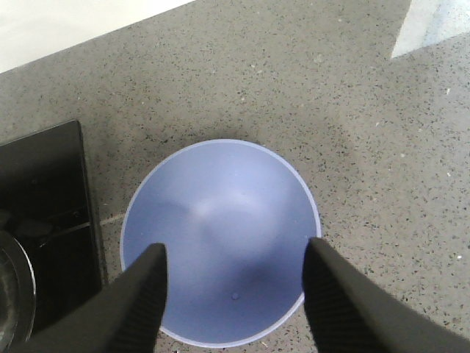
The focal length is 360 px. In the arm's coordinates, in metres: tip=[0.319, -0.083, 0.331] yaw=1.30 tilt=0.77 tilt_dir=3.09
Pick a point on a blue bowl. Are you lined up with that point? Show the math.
Blue bowl: pixel (230, 209)
Where the gripper would land if it went straight down: (286, 293)
Offset right in the image: about -0.050 m
Offset up in the image: about 0.078 m
Image right, in the arm's axes = (cos(yaw), sin(yaw)) = (cos(1.30), sin(1.30)) = (0.267, 0.964)
Image up, in the arm's axes = (-sin(yaw), cos(yaw)) = (-0.964, 0.267)
Move = offset right * image right + offset up * image up = -0.050 * (0.267, 0.964) + 0.078 * (-0.964, 0.267) = (-0.089, -0.027) m
New position = tip + move = (0.319, -0.083) + (-0.089, -0.027) = (0.230, -0.110) m
Length of the move = sqrt((-0.089)^2 + (-0.027)^2) = 0.093 m
Lined up (within 0.02 m)? 0.093 >= 0.02, so no
